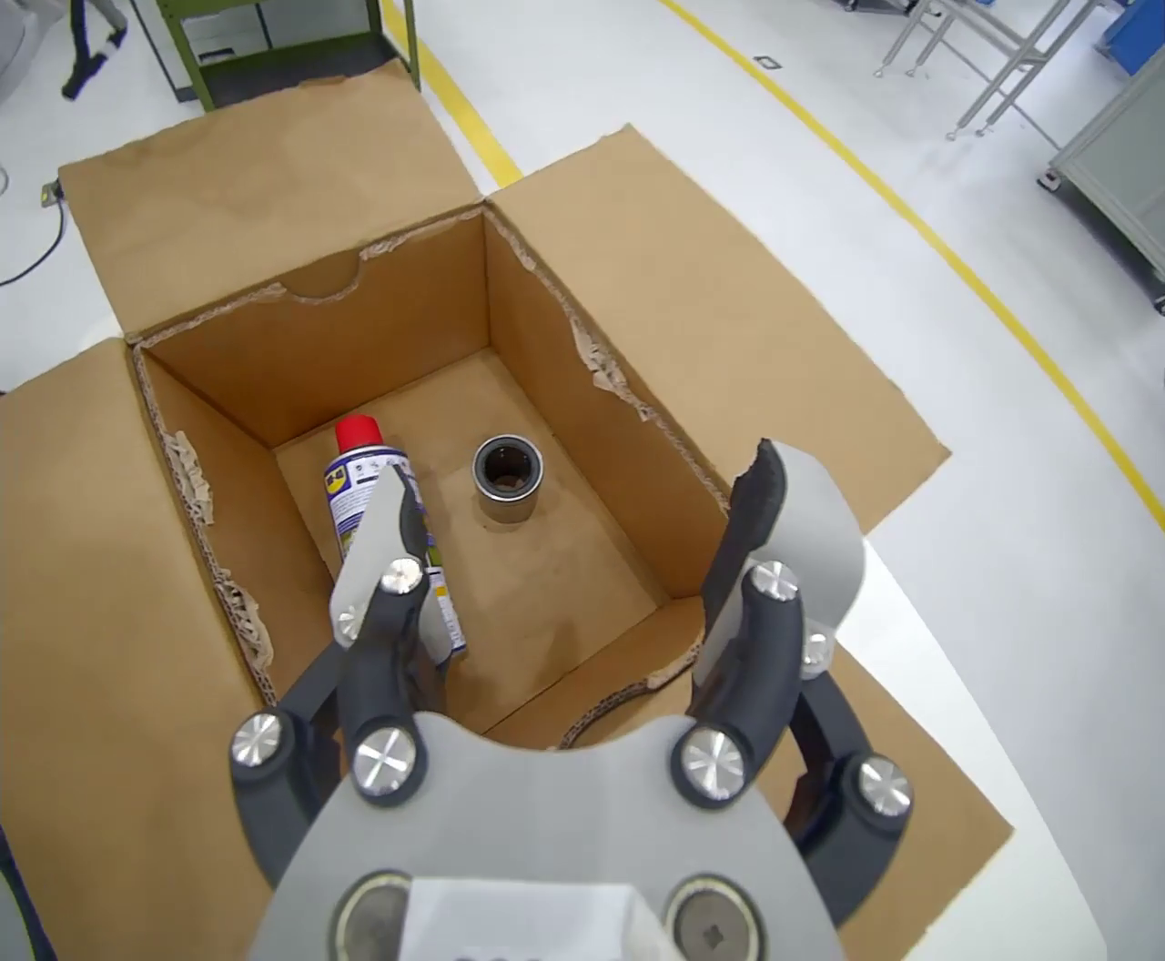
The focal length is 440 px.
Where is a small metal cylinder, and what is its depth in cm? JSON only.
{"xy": [507, 465], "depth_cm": 35.6}
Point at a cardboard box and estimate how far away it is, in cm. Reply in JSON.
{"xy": [301, 258], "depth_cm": 25.9}
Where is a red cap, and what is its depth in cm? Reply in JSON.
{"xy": [358, 429], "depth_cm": 33.6}
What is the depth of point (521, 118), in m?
1.612
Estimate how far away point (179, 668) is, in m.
0.176
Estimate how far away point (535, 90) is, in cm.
170.0
